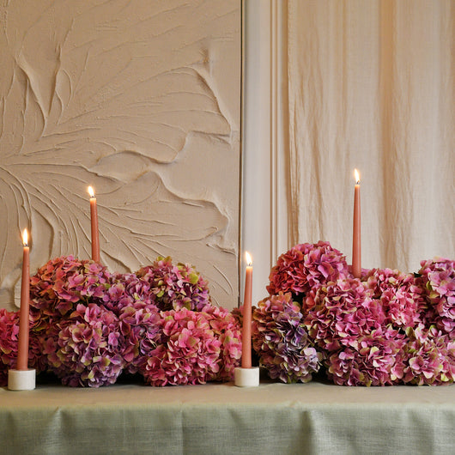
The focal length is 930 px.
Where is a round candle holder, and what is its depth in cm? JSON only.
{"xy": [21, 379], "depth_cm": 184.0}
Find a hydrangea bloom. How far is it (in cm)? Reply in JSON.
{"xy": [283, 340], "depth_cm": 190.0}
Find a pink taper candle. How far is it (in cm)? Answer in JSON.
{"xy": [25, 310], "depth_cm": 185.7}
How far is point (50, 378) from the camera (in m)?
2.009
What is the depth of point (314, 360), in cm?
189.6
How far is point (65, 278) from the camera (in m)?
1.901
